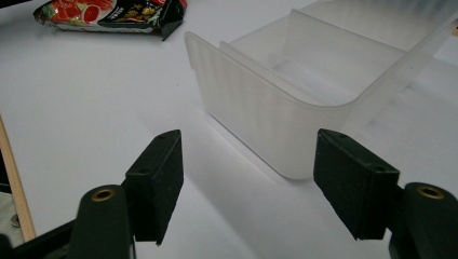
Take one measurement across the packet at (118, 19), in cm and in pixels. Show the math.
True size ≈ 22.1 cm
Edges: (36, 19), (183, 19)
Size in the image = 183 − 36 = 147 px
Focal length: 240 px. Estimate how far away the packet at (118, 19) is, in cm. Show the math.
Distance = focal length × true size / size in the image = 240 × 22.1 / 147 = 36.1 cm
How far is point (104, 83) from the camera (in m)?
0.280
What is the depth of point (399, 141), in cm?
21.4
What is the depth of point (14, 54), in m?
0.330
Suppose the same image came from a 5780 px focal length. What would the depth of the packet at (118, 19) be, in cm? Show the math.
Distance = focal length × true size / size in the image = 5780 × 22.1 / 147 = 869.0 cm
